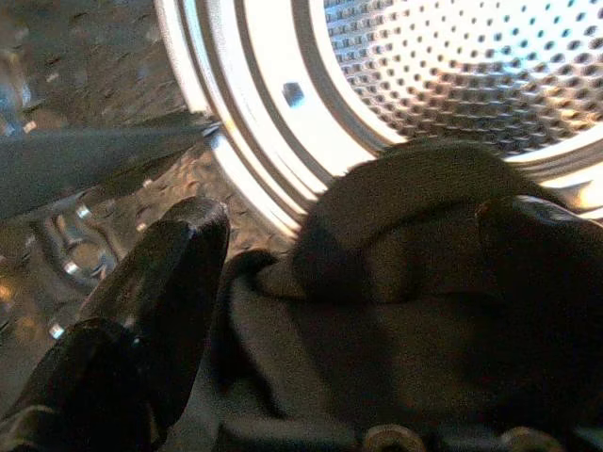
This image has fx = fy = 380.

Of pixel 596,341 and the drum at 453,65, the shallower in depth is pixel 596,341.
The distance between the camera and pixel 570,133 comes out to 34 centimetres.
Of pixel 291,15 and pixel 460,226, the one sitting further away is pixel 291,15.
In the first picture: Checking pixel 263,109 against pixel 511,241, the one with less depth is pixel 511,241.
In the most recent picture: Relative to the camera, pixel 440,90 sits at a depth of 38 centimetres.
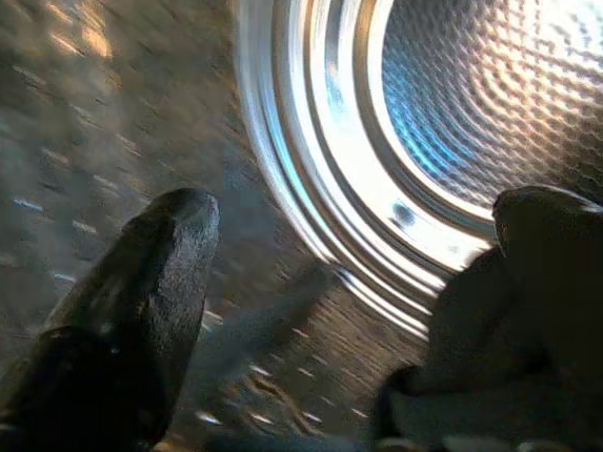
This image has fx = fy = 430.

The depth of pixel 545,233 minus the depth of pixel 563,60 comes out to -30 centimetres.
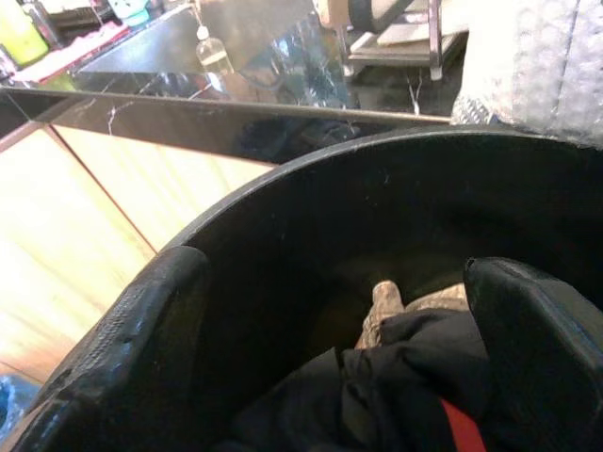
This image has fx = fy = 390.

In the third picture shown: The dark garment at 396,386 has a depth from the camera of 22 centimetres.
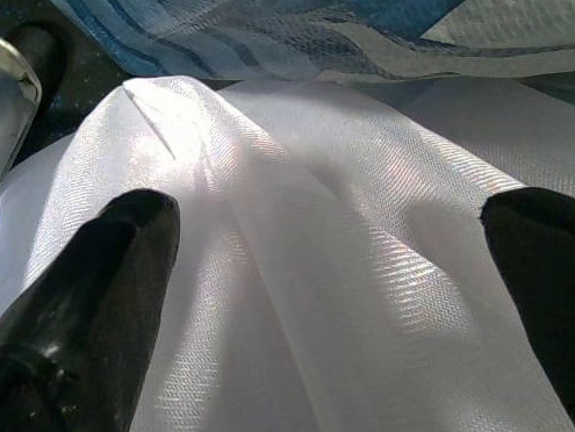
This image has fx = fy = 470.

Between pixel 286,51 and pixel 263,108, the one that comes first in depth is pixel 286,51.
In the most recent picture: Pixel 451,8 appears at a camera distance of 11 centimetres.
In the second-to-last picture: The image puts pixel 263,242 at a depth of 24 centimetres.
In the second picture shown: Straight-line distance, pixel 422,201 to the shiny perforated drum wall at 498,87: 15 centimetres.
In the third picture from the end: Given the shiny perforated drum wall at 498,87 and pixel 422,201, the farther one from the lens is pixel 422,201.
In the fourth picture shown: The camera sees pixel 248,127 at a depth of 21 centimetres.
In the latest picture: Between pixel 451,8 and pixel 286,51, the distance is 9 centimetres.
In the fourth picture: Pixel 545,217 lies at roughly 8 centimetres from the camera.
